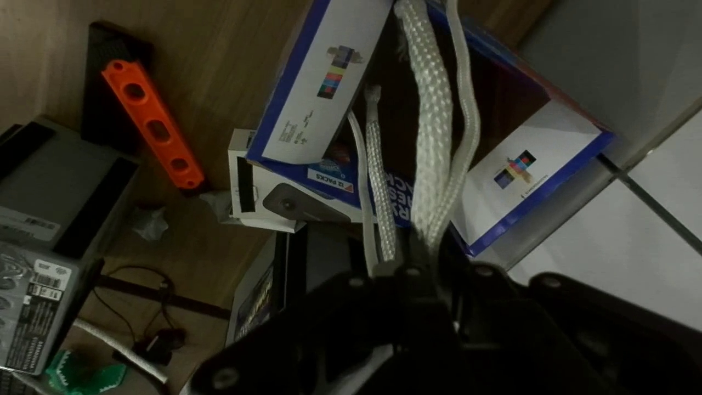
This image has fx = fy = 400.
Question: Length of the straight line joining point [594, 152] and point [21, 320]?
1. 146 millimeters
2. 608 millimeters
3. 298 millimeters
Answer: 2

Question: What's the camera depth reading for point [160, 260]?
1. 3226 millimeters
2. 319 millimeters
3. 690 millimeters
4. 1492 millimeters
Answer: 3

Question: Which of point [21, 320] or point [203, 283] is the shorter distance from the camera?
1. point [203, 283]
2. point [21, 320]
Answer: 2

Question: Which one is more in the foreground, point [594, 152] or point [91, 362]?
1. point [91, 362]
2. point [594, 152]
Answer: 2

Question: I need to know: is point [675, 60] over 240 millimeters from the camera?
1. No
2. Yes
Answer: 2

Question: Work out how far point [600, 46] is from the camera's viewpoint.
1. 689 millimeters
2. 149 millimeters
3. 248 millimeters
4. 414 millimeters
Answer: 4

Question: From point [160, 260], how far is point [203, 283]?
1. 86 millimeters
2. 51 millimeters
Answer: 1

